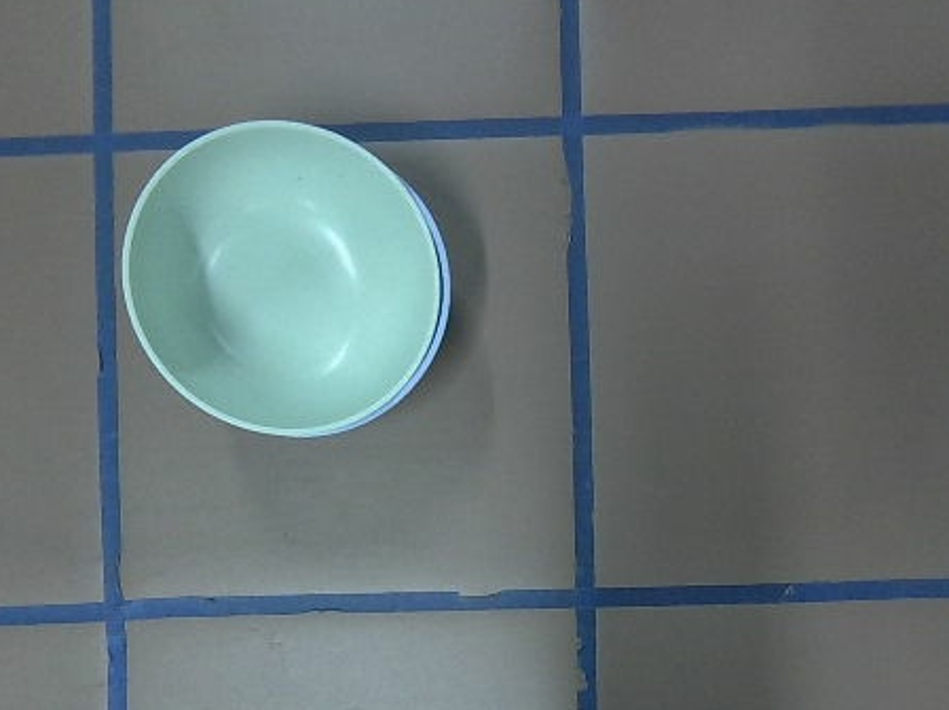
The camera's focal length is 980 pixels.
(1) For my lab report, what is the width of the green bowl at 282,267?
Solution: 14.2 centimetres
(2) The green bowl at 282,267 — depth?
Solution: 49.3 centimetres
